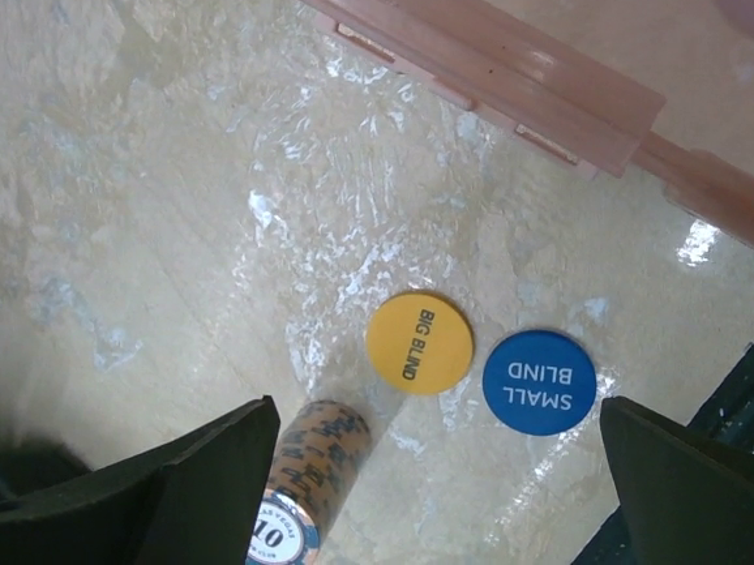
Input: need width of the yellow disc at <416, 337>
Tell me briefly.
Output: The yellow disc at <416, 337>: about 4.7 cm.
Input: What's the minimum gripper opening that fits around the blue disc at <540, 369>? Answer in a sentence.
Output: I'd say 4.8 cm.
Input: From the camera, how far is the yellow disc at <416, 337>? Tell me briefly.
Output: 24.8 cm.
